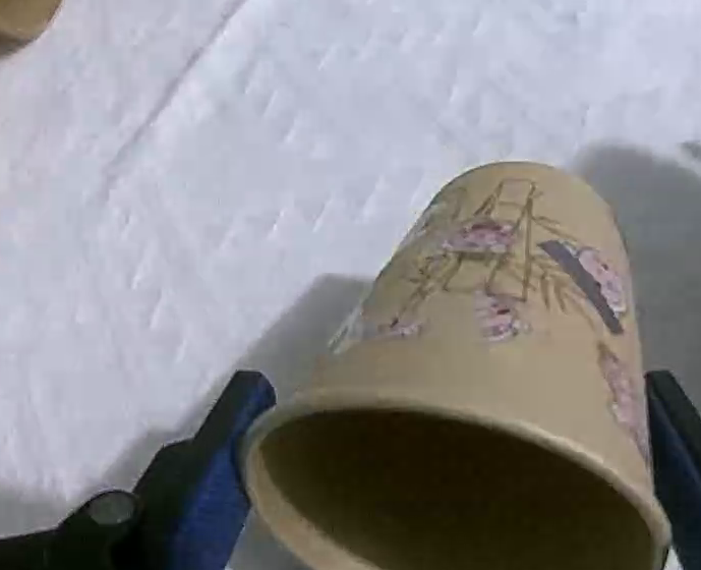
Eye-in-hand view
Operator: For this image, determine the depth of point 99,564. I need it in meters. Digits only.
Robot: 0.072
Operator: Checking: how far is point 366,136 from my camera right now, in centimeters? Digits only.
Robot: 22.6
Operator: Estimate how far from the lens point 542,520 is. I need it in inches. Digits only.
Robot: 4.4
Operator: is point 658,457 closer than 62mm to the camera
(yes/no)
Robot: no
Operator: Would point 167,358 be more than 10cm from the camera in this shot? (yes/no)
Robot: yes
